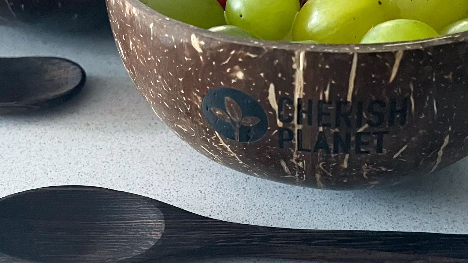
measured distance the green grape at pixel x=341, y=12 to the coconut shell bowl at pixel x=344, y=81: 0.035 m.
